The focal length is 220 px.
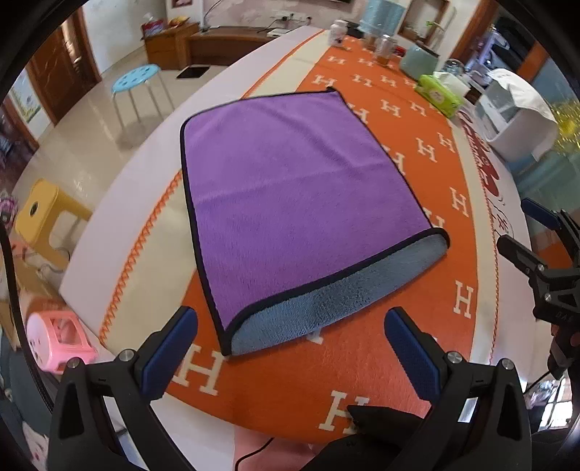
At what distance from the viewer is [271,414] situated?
0.552 feet

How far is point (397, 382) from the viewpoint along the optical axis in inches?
7.54

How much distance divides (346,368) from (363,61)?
29.20 inches

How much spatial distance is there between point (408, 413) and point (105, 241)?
0.396 metres

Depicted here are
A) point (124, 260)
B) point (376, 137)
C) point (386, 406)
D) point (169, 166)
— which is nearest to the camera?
point (386, 406)

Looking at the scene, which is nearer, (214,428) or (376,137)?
(214,428)

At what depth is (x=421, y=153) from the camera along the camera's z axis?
32.9cm

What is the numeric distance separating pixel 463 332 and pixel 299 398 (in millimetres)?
237

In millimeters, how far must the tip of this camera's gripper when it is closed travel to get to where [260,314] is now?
62

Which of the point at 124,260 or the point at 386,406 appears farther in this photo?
the point at 124,260

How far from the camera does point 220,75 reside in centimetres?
34.2

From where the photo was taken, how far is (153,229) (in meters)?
0.216

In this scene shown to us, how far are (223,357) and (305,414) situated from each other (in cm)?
9.8

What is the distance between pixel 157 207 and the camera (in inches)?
8.88

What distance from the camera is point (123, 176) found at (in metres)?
0.234

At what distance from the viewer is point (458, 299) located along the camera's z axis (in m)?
0.237

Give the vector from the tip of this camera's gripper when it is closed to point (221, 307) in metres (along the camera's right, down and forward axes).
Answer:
(-0.062, 0.023, 0.064)

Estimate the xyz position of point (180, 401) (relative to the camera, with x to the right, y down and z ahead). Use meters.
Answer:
(-0.106, 0.154, 0.160)

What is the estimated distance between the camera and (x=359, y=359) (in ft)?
0.649

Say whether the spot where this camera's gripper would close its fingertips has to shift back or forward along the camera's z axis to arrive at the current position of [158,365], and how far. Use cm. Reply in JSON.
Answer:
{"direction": "back", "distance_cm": 6.4}

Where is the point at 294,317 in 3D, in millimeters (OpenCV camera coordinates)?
(6, 64, 191)

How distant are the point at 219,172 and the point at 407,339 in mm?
248

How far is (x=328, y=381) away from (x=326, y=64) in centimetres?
62.5

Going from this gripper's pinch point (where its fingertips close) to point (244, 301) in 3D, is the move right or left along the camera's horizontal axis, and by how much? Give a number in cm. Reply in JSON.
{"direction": "left", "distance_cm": 4.1}

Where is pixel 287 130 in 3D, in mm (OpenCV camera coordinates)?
(-2, -161, 285)

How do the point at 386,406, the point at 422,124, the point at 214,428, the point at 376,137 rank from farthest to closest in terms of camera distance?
1. the point at 422,124
2. the point at 376,137
3. the point at 386,406
4. the point at 214,428
